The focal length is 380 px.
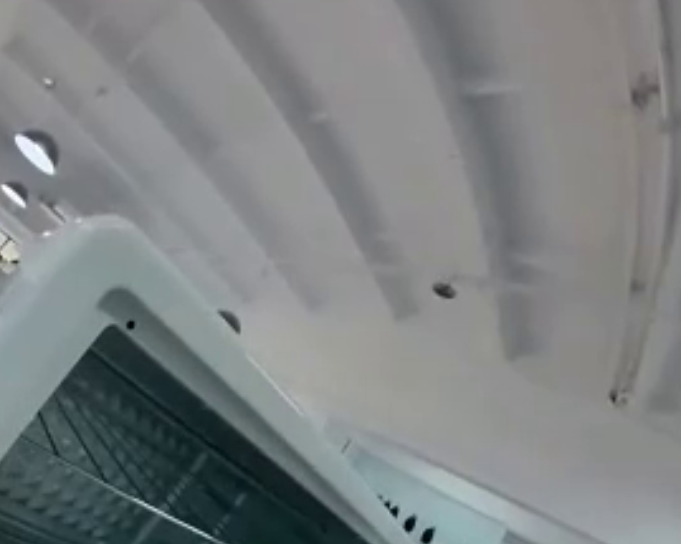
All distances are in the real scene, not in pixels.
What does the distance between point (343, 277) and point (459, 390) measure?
1.907 m

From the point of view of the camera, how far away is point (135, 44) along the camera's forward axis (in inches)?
127.10

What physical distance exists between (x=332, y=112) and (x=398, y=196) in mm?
939

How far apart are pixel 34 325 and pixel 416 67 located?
10.378 feet

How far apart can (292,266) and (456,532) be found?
13.544 feet

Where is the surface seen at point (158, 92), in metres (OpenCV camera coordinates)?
(-1.684, -1.935, 3.613)

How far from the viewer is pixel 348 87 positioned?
3.198 m

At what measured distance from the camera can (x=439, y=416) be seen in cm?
433.2

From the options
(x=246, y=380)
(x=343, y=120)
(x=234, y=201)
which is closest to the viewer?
(x=246, y=380)

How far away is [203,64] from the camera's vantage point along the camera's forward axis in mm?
3359

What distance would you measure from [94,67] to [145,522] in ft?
14.692

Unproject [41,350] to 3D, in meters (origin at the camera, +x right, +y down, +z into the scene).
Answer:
(-0.084, 0.019, 0.085)

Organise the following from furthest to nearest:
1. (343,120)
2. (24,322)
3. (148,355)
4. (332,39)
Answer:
1. (343,120)
2. (332,39)
3. (148,355)
4. (24,322)

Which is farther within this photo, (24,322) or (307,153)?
(307,153)

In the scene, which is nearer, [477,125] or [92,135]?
[477,125]

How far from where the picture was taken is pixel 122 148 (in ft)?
13.516

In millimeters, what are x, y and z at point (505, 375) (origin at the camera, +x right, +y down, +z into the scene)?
(1865, 1055, 4374)

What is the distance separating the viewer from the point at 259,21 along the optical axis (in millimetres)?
2996

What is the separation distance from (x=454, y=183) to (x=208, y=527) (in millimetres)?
3364

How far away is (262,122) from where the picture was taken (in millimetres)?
3728

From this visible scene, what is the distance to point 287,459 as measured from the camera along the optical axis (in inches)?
6.81

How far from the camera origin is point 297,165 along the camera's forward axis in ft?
13.107

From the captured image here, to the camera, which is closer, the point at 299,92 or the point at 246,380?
the point at 246,380
